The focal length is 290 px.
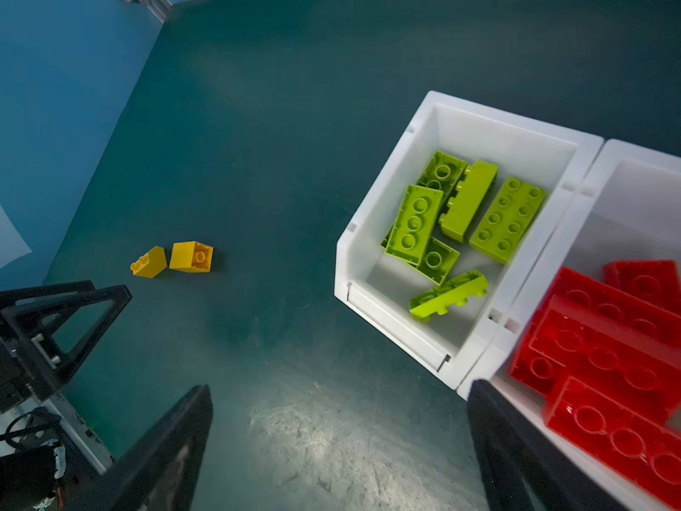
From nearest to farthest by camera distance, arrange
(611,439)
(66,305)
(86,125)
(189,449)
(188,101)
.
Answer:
(189,449)
(611,439)
(66,305)
(188,101)
(86,125)

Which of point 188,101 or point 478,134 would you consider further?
point 188,101

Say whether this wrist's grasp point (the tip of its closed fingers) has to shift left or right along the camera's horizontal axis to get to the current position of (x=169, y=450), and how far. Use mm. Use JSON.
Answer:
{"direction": "left", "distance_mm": 38}

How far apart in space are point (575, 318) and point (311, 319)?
218mm

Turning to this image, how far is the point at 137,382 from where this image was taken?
38.3 cm

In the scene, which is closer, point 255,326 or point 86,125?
point 255,326

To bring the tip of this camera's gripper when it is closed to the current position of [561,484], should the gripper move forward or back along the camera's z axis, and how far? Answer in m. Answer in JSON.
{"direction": "back", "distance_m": 0.034}

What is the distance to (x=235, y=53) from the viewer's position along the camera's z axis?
0.465 meters

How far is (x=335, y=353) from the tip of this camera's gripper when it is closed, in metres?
0.202

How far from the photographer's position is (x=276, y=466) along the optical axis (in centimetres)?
29.2

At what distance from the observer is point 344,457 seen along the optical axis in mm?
272

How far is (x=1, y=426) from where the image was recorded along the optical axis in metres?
0.440

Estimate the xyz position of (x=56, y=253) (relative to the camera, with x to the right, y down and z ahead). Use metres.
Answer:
(-0.563, -0.005, 0.544)

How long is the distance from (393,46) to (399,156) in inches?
8.24

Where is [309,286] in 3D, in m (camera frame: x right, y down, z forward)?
(-0.035, 0.030, 0.320)

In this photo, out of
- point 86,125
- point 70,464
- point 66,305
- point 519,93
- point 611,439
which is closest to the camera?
point 611,439

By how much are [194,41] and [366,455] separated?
0.688m

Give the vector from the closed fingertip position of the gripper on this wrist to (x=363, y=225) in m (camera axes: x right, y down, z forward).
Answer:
(0.024, -0.068, 0.134)

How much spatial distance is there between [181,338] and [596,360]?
40.6 centimetres

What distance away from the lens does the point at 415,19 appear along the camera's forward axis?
34.4cm

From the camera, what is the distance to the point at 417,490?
24.6cm

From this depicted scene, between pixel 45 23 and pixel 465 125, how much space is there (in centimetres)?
72.6

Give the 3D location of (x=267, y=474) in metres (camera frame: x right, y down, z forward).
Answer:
(-0.073, 0.200, 0.294)

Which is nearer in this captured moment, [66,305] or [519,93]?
[66,305]

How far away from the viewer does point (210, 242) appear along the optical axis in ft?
1.277

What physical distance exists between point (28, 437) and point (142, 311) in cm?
23.5

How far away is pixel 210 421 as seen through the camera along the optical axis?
0.099 metres
